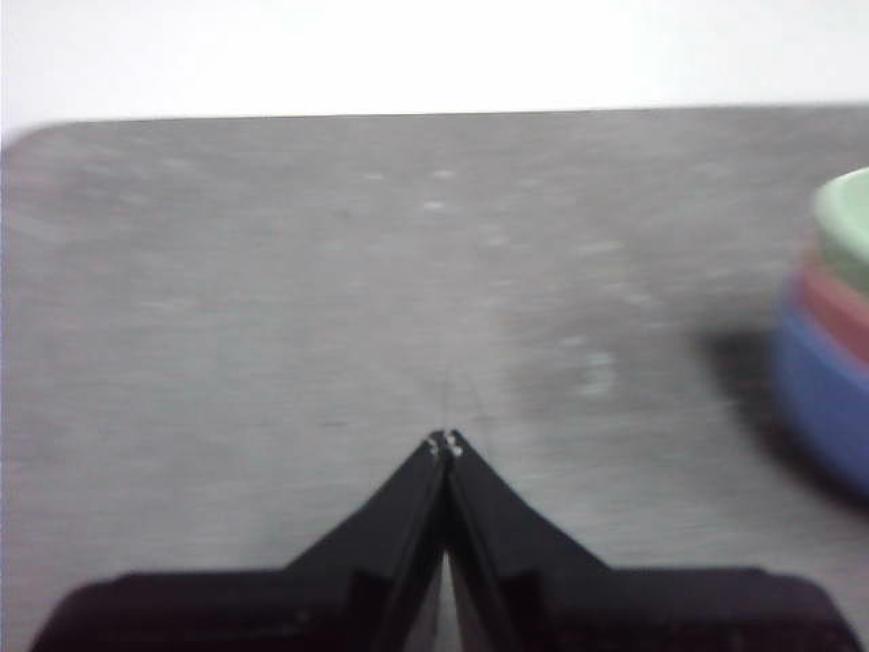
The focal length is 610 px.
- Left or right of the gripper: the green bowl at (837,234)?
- The green bowl at (837,234) is positioned to the gripper's right.
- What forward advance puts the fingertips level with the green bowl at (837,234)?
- Projected onto the approach axis, the distance from the fingertips to the green bowl at (837,234) comes to 0.124 meters.
